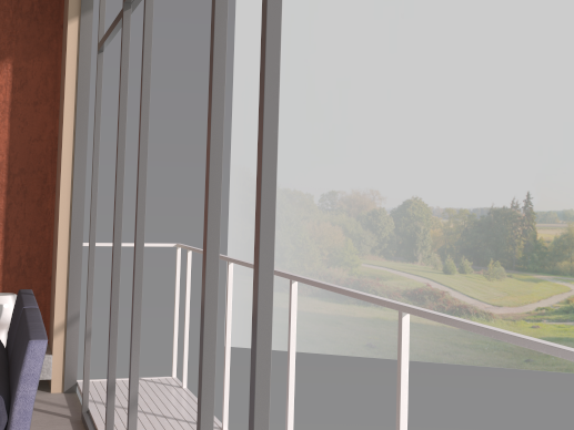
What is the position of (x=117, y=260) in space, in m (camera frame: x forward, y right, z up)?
(4.83, -0.81, -0.22)

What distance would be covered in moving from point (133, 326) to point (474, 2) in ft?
66.6

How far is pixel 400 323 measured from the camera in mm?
3376

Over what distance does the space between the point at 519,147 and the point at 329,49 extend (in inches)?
215

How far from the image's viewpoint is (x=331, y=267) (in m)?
24.7

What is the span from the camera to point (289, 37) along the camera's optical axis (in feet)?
82.4

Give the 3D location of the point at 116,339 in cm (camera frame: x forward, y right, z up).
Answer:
(483, -81, -59)

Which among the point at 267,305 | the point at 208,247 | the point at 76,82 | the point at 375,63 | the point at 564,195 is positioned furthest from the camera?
the point at 375,63

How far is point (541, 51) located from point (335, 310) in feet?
26.5

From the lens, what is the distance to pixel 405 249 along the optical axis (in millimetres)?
23889

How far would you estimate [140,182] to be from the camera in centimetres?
435

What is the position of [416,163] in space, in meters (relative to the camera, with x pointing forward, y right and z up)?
(23.77, 3.16, 1.25)

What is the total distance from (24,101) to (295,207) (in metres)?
17.3

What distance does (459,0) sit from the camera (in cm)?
2332

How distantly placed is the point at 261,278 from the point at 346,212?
22.3 meters

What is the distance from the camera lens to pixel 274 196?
2.31 meters

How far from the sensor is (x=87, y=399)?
21.3 feet

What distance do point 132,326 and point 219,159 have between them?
184 centimetres

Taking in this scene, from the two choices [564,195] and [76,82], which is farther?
[564,195]

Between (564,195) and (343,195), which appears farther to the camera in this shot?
(343,195)

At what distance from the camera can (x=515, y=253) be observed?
2282cm

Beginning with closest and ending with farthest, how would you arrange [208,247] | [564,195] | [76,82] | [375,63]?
1. [208,247]
2. [76,82]
3. [564,195]
4. [375,63]

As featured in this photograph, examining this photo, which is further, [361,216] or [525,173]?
[361,216]
